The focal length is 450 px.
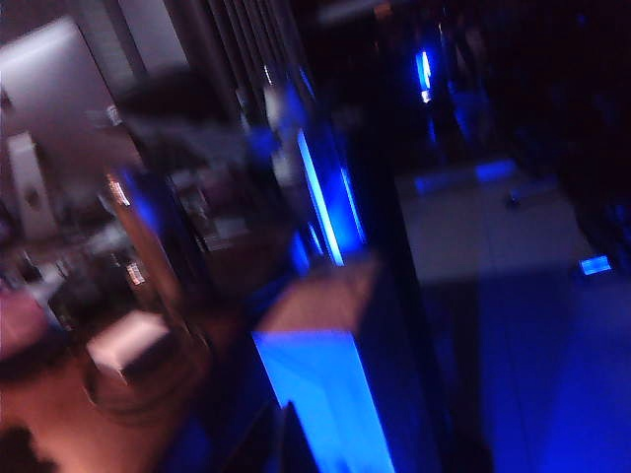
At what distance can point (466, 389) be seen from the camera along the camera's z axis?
4.649 feet

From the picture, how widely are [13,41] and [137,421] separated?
114.7 centimetres

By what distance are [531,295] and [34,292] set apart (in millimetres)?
1637

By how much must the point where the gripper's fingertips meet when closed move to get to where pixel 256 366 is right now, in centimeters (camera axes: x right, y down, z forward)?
(-7.5, 13.4, 49.1)

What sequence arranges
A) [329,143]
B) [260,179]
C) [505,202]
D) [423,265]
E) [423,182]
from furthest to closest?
1. [423,182]
2. [505,202]
3. [423,265]
4. [260,179]
5. [329,143]

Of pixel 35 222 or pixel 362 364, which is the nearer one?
pixel 362 364

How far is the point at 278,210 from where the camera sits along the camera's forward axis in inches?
39.40

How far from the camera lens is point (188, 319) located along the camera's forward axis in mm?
631

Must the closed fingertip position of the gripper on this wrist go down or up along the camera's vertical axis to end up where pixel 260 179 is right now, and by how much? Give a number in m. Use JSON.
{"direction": "up", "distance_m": 0.162}

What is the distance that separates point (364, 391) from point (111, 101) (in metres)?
1.070

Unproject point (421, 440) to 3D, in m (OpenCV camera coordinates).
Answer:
(0.133, 0.273, 0.598)

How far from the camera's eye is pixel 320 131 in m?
0.792

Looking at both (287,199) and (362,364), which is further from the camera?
(287,199)

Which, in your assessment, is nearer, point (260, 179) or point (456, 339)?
point (260, 179)

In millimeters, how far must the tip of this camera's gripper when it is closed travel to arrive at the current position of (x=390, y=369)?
443

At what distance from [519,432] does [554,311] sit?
0.567m

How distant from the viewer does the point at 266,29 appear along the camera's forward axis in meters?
2.489

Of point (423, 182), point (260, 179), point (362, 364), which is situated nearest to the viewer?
point (362, 364)

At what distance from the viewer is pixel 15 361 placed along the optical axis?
0.666m

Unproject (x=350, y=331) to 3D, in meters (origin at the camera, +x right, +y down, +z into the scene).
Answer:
(0.029, 0.095, 0.441)

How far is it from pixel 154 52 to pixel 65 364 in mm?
2554

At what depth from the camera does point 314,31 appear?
2669 millimetres

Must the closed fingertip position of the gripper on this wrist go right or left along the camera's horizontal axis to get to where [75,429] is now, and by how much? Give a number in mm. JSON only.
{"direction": "left", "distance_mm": 260}

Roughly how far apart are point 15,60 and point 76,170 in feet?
1.035

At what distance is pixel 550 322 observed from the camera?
5.176 feet

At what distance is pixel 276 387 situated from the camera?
0.496 meters

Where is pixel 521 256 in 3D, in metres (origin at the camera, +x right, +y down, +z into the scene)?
(0.902, 0.098, 2.032)
